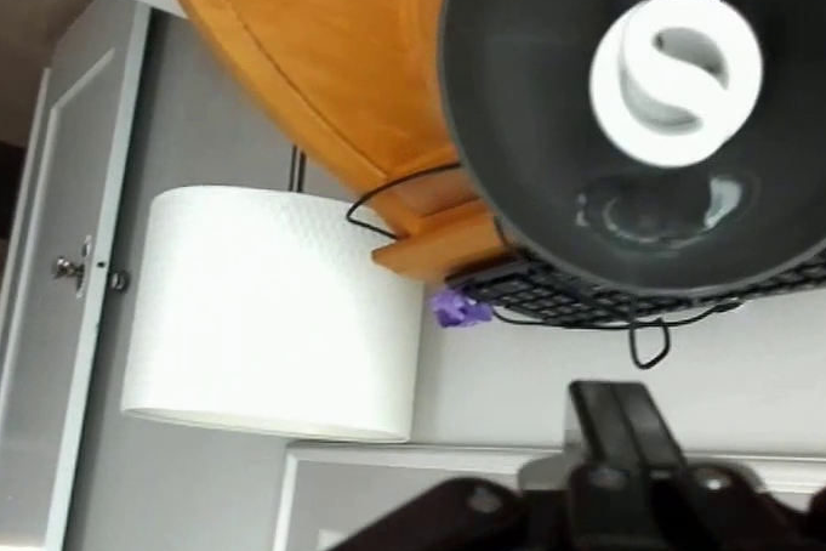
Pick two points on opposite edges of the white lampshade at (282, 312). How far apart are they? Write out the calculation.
Real span ≈ 29.9 cm
Edge pixels: (138, 293), (420, 330)
Span in pixels = √((420 − 138)² + (330 − 293)²) = 284 px
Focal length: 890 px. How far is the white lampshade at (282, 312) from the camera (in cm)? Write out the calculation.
Distance = focal length × real span ÷ span in pixels = 890 × 29.9 ÷ 284 = 93.7 cm
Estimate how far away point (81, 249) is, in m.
2.35
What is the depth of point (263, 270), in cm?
88.0
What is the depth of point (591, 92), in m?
0.25
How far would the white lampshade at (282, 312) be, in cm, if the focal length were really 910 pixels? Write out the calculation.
Distance = focal length × real span ÷ span in pixels = 910 × 29.9 ÷ 284 = 95.8 cm
